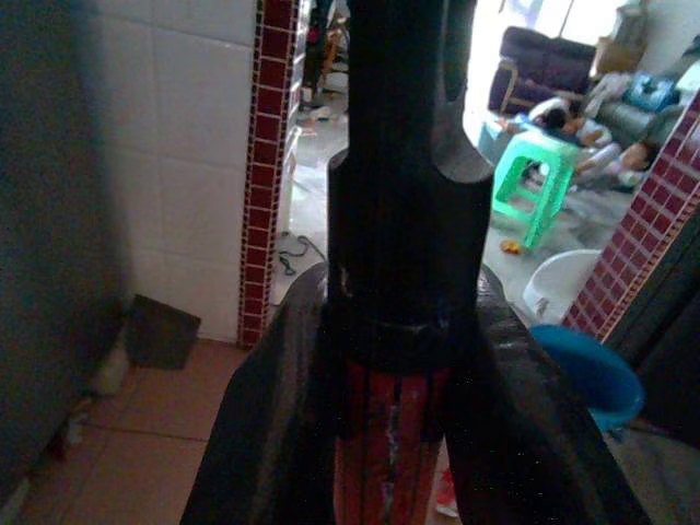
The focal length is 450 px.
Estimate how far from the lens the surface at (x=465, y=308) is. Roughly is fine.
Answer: 0.06 m
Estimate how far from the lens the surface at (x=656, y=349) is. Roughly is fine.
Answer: 1.10 m
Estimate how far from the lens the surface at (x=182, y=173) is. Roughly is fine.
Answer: 0.89 m
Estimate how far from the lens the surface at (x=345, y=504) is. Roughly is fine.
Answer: 0.09 m
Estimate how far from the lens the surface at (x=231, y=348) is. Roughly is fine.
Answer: 1.13 m
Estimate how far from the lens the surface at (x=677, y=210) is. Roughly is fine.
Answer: 0.97 m
